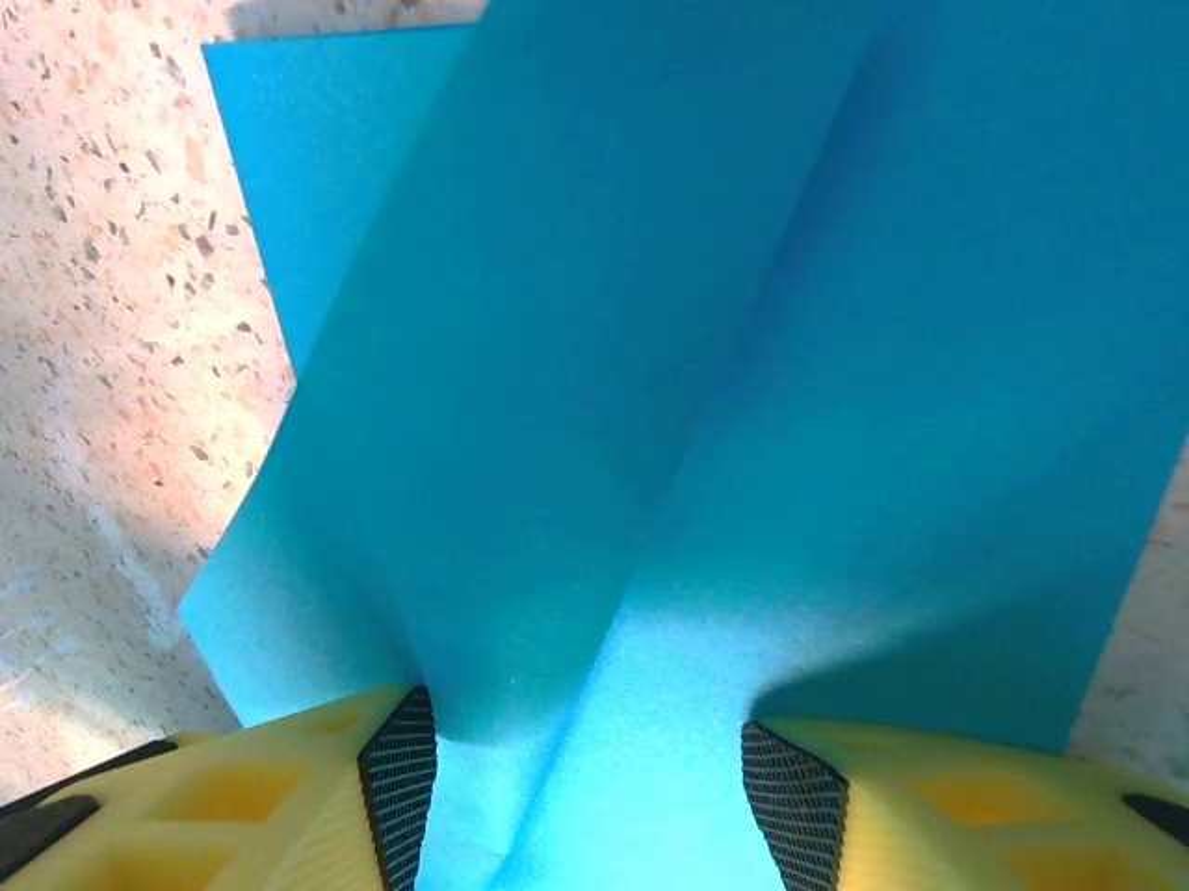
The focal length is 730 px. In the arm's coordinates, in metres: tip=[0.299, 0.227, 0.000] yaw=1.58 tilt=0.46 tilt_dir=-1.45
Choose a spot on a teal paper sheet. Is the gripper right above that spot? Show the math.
Teal paper sheet: at (894, 529)
Spot straight below the gripper: (611, 717)
Gap right in the picture ≈ 0.028 m
Gap up in the picture ≈ 0.036 m
Picture right, in the arm's axes = (cos(yaw), sin(yaw)) = (cos(1.58), sin(1.58)) = (-0.009, 1.000)
Picture up, in the arm's axes = (-sin(yaw), cos(yaw)) = (-1.000, -0.009)
Move = gap right * picture right + gap up * picture up = 0.028 * (-0.009, 1.000) + 0.036 * (-1.000, -0.009) = (-0.036, 0.028) m
New position = tip + move = (0.299, 0.227) + (-0.036, 0.028) = (0.263, 0.255) m
Distance to move = sqrt((-0.036)^2 + 0.028^2) = 0.046 m
Lined up (within 0.02 m)? 0.046 >= 0.02, so no
